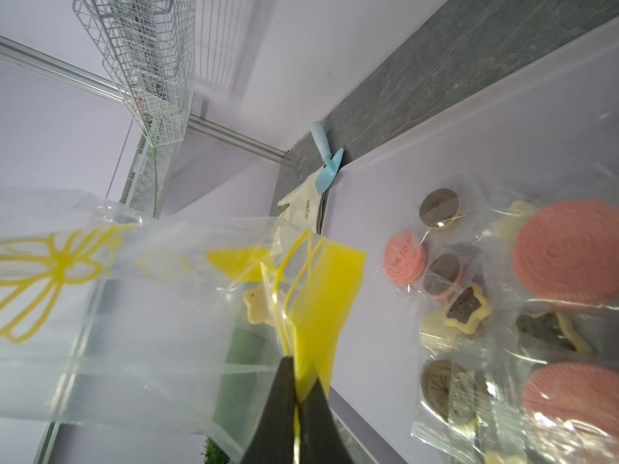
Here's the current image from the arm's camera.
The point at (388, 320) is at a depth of 9.6 in.
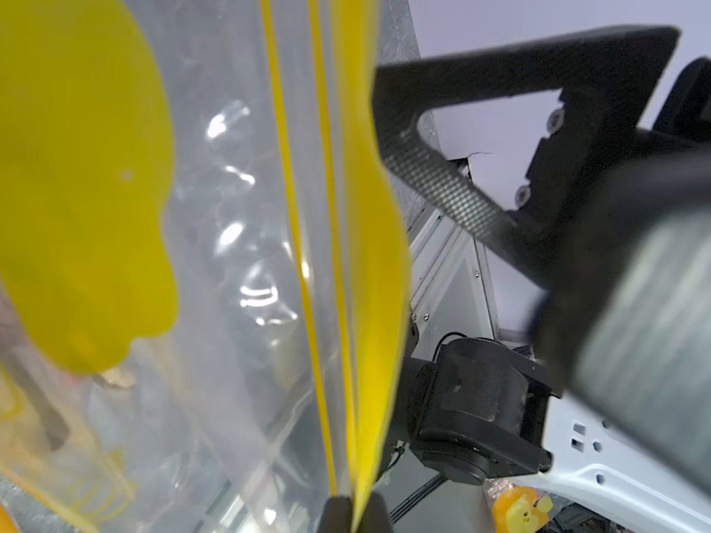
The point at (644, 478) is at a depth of 10.2 in.
